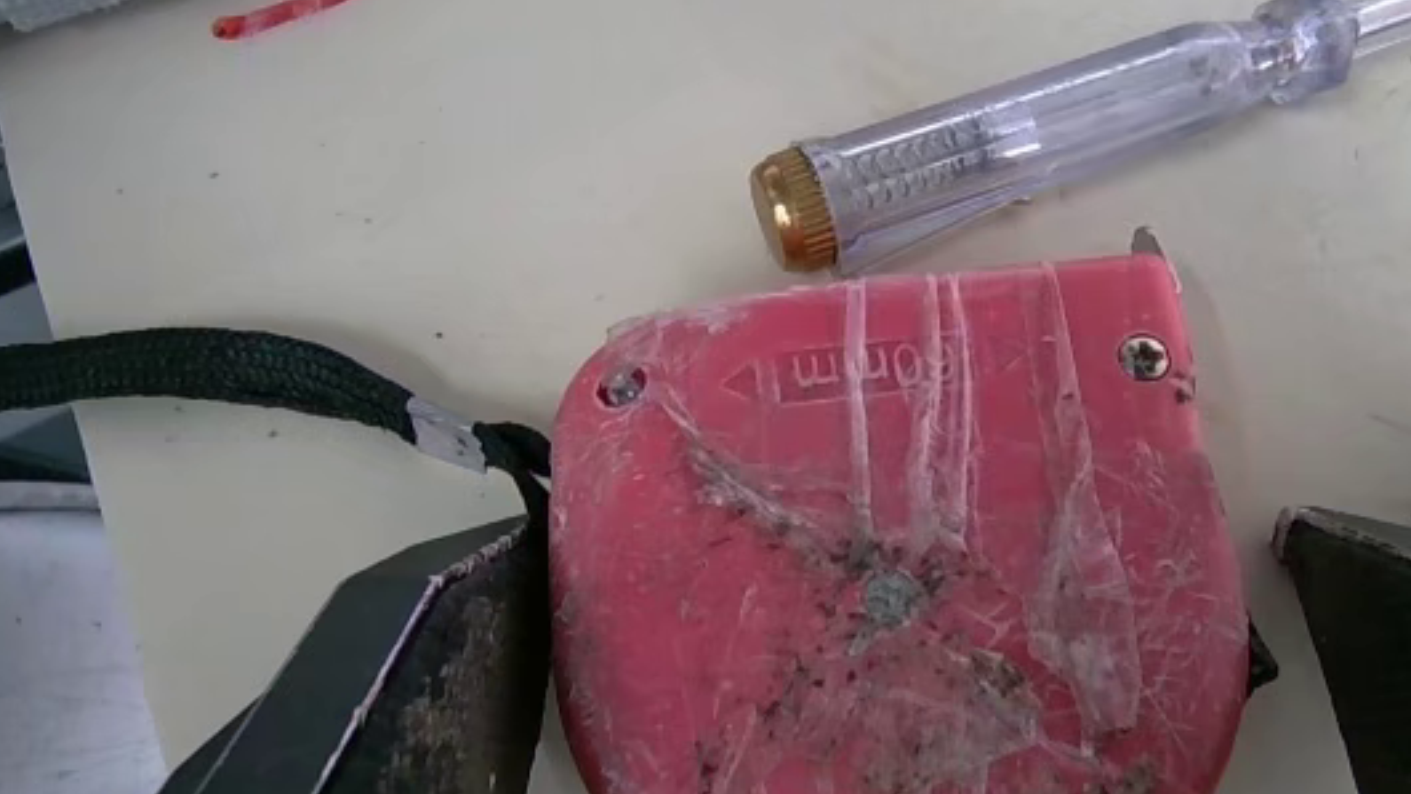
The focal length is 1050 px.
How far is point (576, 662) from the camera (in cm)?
8.6
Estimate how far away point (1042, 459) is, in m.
0.088
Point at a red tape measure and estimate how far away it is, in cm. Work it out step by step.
Position in the image: (890, 643)
Opposite edges: (558, 674), (1235, 561)
Size in pixels = √((1235 - 558)² + (674 - 561)²) = 686 px
Real size ≈ 5.6 cm
Depth = focal length · real size / size in pixels = 1050 · 5.6 / 686 = 8.6 cm
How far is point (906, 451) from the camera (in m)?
0.088
